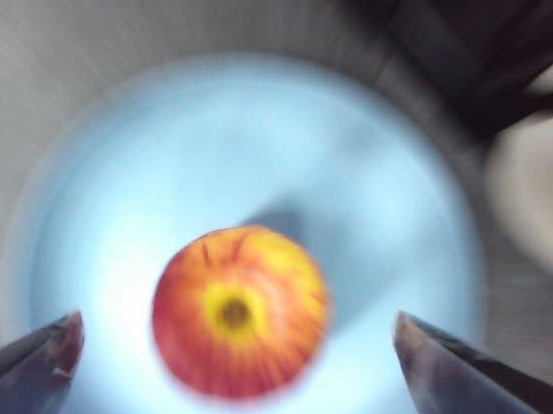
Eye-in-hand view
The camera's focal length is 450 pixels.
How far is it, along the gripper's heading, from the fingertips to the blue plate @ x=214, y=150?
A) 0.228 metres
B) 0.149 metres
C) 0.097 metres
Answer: C) 0.097 metres
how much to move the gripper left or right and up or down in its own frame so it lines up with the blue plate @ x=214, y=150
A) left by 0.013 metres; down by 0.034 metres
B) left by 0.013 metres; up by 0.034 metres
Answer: B) left by 0.013 metres; up by 0.034 metres
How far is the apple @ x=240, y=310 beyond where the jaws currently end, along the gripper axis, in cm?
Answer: 1.6 centimetres
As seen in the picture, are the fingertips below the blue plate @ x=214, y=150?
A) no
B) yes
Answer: B) yes
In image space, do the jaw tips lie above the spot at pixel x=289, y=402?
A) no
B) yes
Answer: B) yes
